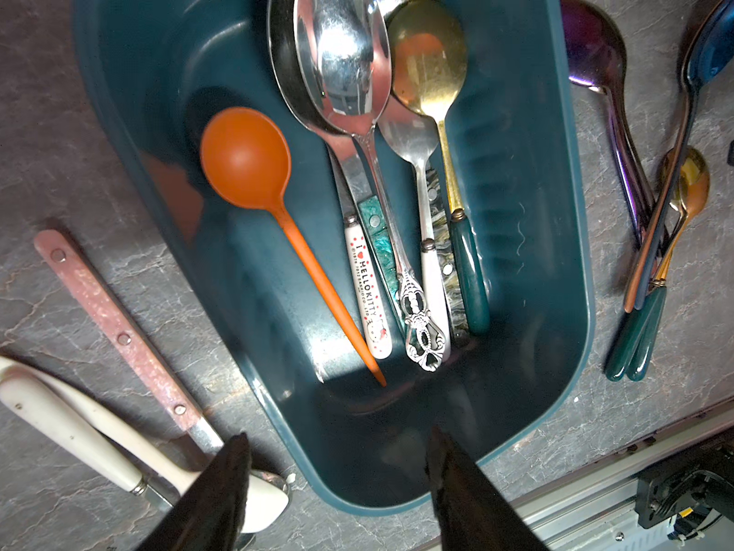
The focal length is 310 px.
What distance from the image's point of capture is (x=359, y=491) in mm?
152

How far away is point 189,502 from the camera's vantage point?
0.211 feet

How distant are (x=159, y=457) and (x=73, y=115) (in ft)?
0.538

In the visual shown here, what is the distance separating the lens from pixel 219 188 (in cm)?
14.3

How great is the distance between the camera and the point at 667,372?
1.089 ft

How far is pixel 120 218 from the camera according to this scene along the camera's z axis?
142 millimetres

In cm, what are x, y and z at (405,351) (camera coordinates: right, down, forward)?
(2.5, 4.8, 21.2)

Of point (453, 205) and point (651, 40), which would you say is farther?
point (651, 40)

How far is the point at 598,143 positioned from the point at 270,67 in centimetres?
22.7

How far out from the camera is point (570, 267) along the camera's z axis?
16.6cm

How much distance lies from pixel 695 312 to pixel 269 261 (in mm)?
398

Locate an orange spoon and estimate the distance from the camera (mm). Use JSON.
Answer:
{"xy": [246, 158], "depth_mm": 142}

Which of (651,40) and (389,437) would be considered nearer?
(389,437)

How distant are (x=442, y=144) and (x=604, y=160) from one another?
14.5 cm

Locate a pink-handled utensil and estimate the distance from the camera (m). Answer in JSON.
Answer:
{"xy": [118, 325], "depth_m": 0.143}

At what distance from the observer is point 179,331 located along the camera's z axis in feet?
0.534

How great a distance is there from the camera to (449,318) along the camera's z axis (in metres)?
0.211

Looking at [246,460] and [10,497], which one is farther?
[10,497]

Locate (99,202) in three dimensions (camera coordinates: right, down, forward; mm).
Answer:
(-129, -33, 137)
